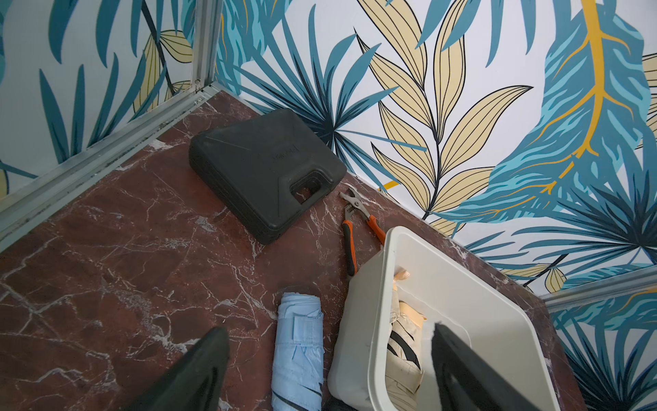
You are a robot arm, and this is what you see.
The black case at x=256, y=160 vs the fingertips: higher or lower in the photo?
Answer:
The black case at x=256, y=160 is higher in the photo.
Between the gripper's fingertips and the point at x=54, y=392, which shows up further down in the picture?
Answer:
The point at x=54, y=392 is further down in the picture.
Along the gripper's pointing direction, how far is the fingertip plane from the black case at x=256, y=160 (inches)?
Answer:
It's 12.0 inches.
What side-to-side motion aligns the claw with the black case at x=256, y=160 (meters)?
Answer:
It comes to 0.116 meters to the left.
